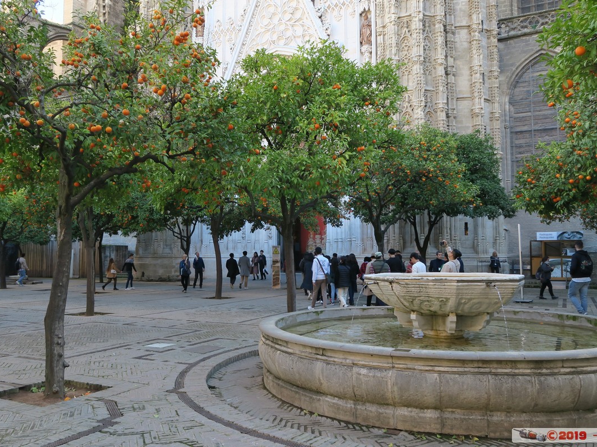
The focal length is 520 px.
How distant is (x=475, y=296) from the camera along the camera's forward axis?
5.75 metres

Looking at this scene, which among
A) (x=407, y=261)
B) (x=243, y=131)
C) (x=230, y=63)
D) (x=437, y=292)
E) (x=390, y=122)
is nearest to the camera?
(x=437, y=292)

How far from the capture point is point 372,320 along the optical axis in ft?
30.2

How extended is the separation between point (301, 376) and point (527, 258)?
28078mm

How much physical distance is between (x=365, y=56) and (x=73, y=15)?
23733 mm

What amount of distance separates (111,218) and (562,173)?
751 inches

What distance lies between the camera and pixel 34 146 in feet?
23.3

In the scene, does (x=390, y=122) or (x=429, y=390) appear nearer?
(x=429, y=390)

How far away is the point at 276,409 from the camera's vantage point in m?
5.50

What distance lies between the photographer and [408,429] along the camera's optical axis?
15.7ft

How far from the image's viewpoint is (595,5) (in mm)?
4858

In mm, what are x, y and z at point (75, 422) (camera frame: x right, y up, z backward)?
(-2156, -1930, -4959)

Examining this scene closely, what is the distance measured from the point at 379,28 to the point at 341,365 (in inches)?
1023

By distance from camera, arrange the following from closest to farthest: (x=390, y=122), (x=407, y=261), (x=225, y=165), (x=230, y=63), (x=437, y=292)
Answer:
(x=437, y=292) → (x=225, y=165) → (x=390, y=122) → (x=407, y=261) → (x=230, y=63)

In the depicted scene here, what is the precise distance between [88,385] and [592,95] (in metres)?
10.3

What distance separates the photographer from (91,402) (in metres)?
5.65

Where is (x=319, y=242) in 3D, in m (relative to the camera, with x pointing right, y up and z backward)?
(1.22, -1.12, -30.82)

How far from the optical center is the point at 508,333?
25.1 ft

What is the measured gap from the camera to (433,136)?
20896mm

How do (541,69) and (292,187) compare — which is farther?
(541,69)

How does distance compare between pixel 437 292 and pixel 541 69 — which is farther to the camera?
pixel 541 69

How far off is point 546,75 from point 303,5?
88.9ft

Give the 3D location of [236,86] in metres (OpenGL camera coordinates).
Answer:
(-1.43, 3.15, -11.85)
